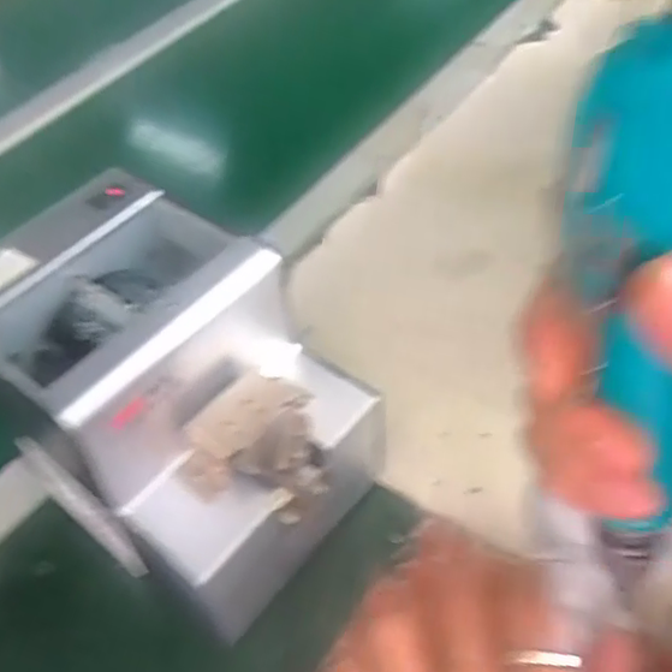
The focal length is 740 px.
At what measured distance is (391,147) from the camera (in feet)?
2.02

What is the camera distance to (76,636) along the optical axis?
381 millimetres

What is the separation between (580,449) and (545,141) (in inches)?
16.63

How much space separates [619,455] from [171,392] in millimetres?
179

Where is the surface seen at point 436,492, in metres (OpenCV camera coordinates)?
(0.055, 0.085, 0.414)

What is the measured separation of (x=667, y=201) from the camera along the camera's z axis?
0.19 m

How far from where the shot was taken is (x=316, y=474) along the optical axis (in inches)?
13.75

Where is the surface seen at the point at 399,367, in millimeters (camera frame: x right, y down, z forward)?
(40, 19, 471)

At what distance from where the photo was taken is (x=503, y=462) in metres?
0.42

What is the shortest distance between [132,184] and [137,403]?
12.8 centimetres

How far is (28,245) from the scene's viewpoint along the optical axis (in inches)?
13.66

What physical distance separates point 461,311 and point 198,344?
0.729ft

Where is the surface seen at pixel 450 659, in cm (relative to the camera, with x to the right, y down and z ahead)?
(3.8, 10.9, 25.8)

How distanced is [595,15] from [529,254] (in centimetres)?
34.9

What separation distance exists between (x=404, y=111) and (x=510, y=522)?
37.9cm

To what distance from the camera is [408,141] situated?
629 mm

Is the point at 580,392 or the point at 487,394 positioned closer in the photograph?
the point at 580,392

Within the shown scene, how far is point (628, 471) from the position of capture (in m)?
0.23

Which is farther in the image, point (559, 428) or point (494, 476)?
point (494, 476)

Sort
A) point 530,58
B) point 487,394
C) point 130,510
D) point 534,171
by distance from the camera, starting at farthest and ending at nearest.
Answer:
point 530,58 > point 534,171 > point 487,394 > point 130,510

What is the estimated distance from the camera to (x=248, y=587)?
0.35 meters

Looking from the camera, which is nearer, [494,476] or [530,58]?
[494,476]

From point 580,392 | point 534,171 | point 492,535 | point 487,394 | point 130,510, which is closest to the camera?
point 580,392
